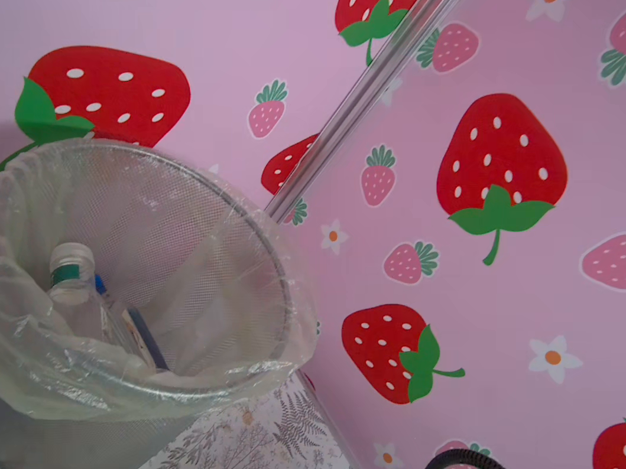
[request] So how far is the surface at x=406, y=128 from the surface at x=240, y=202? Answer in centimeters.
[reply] roughly 34.2 cm
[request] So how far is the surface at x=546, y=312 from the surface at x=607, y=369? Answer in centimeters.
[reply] roughly 9.3 cm
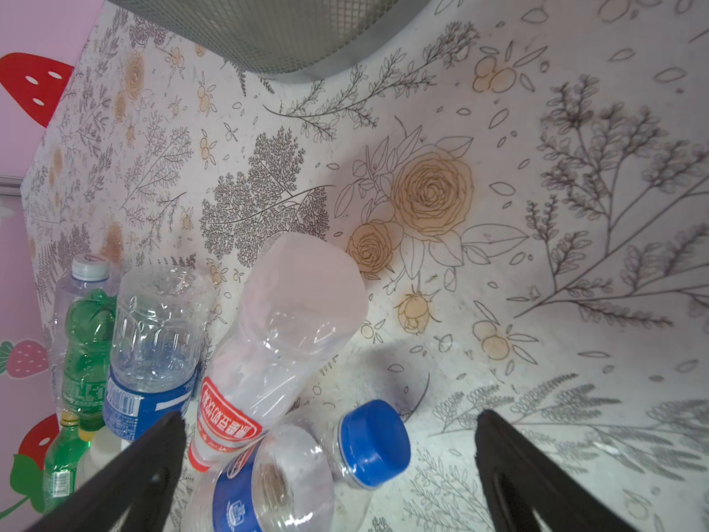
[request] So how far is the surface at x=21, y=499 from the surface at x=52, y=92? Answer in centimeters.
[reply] roughly 64.7 cm
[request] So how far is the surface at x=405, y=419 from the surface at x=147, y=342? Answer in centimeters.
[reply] roughly 17.9 cm
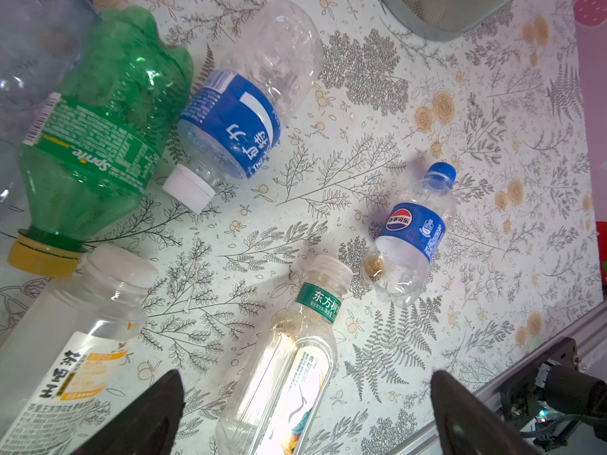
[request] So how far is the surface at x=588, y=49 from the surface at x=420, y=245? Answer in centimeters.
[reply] roughly 61.8 cm
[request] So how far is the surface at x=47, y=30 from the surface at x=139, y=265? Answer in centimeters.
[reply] roughly 15.7 cm
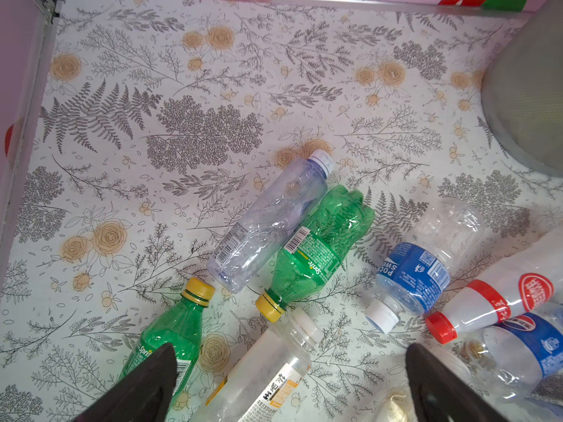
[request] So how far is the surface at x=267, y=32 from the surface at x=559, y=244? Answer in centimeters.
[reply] roughly 46.1 cm
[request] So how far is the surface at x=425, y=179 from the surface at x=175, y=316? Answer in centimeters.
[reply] roughly 35.0 cm
